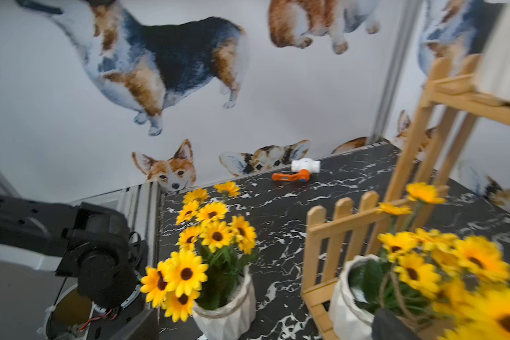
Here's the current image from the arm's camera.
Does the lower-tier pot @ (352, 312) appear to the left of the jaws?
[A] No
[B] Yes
[A] No
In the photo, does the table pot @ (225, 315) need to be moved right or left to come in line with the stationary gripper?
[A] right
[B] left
[A] right
